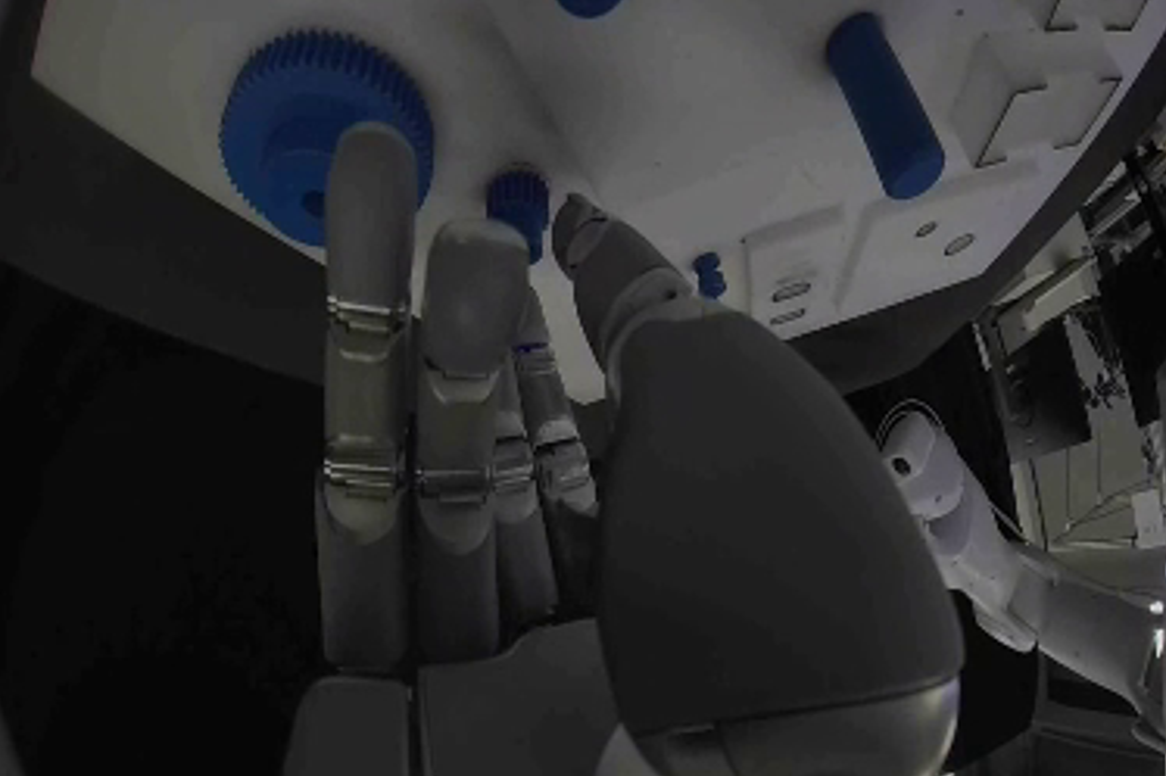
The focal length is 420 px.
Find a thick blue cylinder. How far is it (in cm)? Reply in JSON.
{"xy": [890, 113], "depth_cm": 8.1}
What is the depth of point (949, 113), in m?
0.132
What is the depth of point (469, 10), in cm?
8.2
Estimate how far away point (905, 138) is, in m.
0.079
